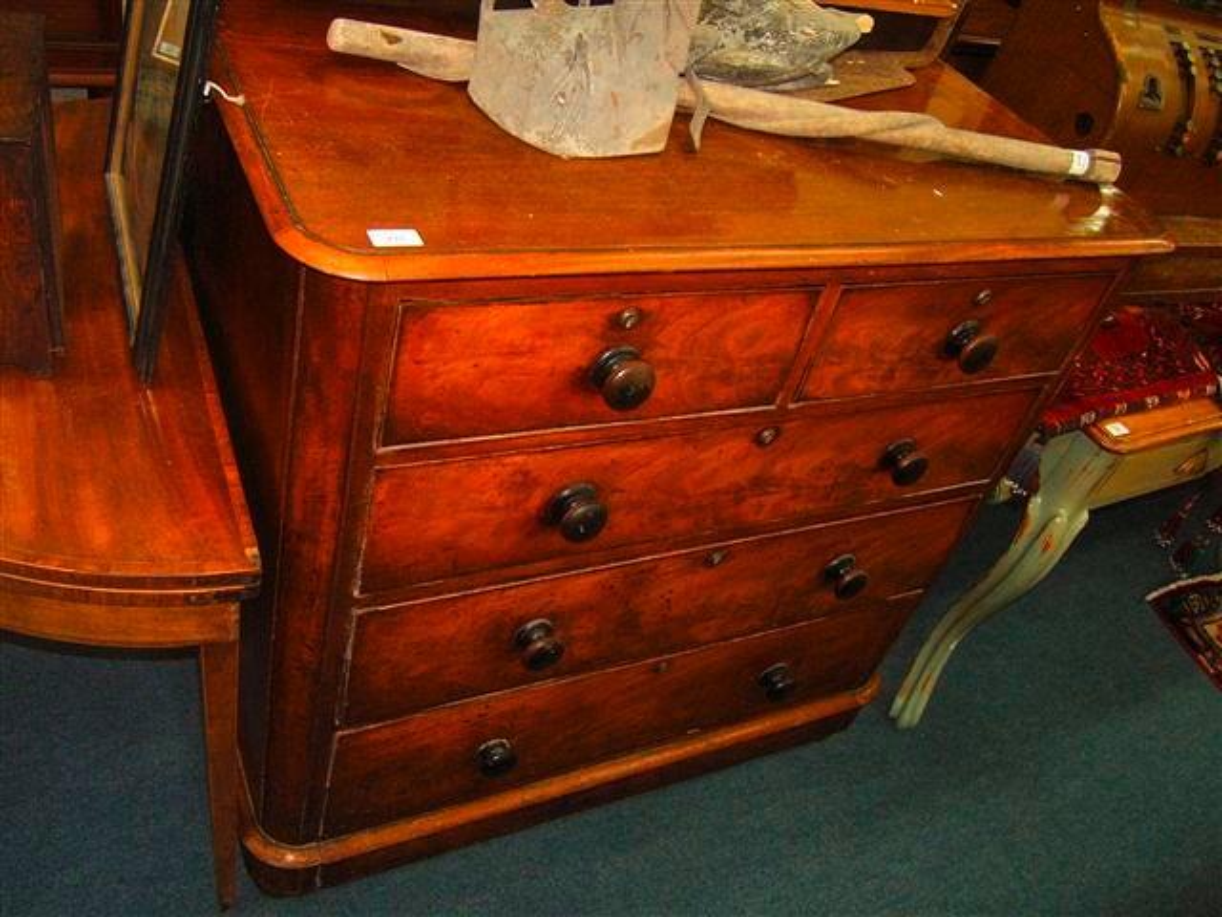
length of the drawer front at [665, 490] ... 0.8 m
